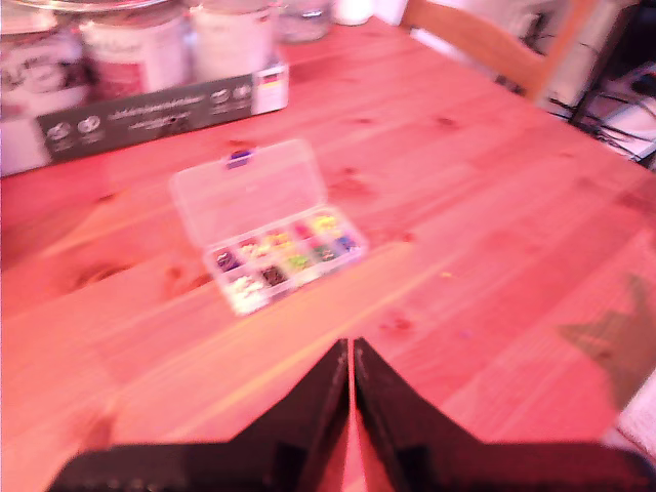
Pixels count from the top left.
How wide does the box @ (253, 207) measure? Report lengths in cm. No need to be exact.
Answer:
13 centimetres
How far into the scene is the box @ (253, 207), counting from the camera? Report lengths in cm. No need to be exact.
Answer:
42 centimetres
